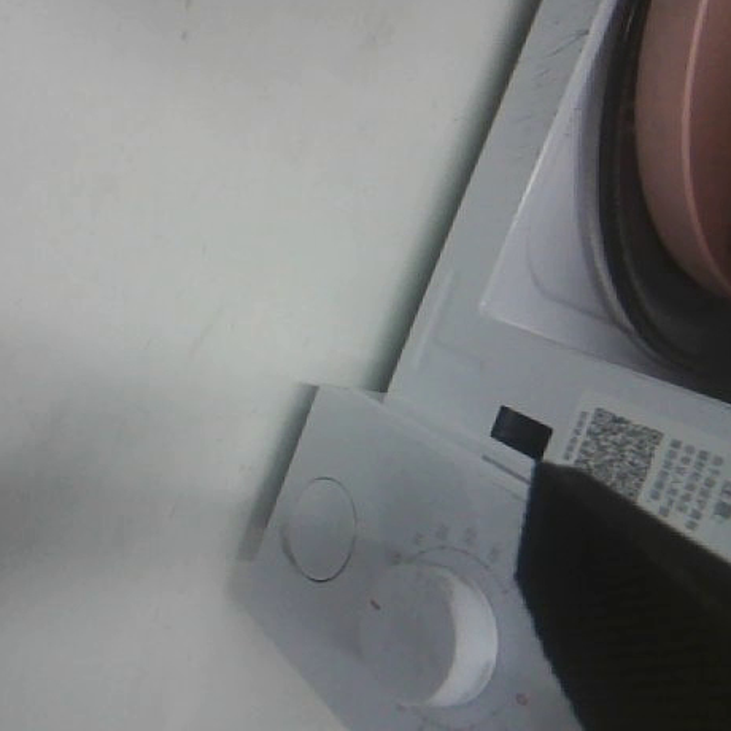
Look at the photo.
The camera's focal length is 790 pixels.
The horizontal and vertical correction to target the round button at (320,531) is 0.027 m right and 0.102 m down.
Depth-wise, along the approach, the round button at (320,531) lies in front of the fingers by 0.139 m.
